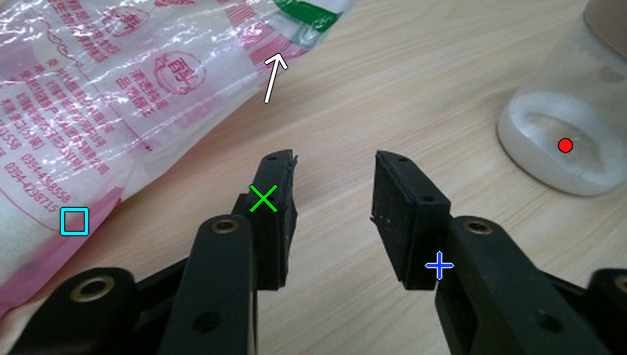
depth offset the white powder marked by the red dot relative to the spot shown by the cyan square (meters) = 0.06
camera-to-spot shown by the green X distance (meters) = 0.08
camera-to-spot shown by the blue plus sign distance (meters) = 0.08
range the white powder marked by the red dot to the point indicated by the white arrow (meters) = 0.16
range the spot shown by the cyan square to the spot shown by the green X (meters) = 0.08
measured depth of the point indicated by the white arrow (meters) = 0.14
